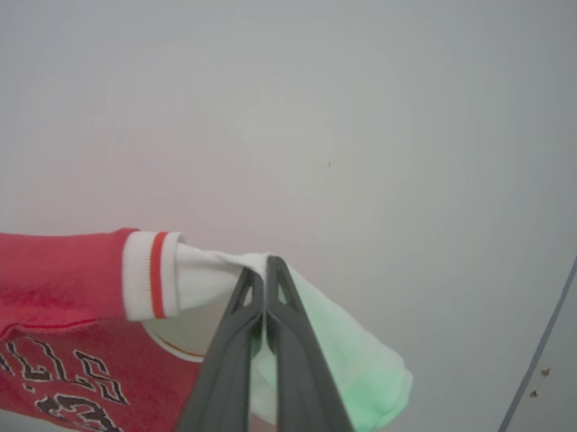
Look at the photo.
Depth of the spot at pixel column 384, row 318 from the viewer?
12.6 inches.
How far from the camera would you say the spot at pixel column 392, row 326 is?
12.6 inches.
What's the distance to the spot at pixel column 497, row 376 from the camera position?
13.7 inches.
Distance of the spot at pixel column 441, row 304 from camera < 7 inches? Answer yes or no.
No.
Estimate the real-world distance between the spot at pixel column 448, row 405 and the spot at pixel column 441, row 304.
4.9 inches.
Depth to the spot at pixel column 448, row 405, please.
13.5 inches.
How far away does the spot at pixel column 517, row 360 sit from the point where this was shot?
13.8 inches.
